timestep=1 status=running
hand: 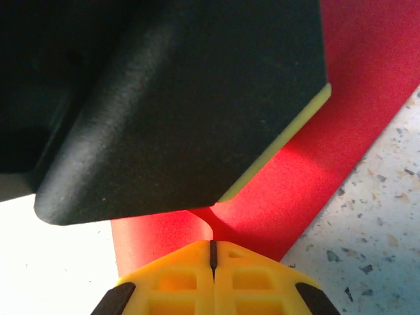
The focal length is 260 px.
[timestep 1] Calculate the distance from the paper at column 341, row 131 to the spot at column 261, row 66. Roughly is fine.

0.05 meters

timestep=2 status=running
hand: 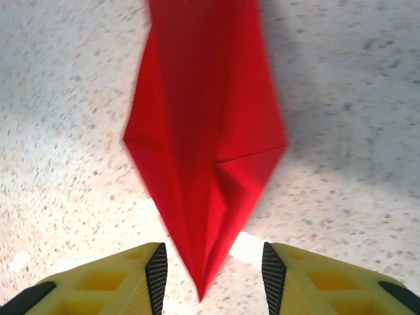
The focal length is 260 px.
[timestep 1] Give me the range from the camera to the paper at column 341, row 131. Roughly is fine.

0.08 meters

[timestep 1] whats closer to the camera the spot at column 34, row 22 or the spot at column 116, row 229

The spot at column 34, row 22

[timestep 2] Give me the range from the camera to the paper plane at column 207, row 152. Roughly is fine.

0.15 meters

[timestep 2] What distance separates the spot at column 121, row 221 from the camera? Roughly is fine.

0.20 meters

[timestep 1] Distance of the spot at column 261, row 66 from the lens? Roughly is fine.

0.04 meters

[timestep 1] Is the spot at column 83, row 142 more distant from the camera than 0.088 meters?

No

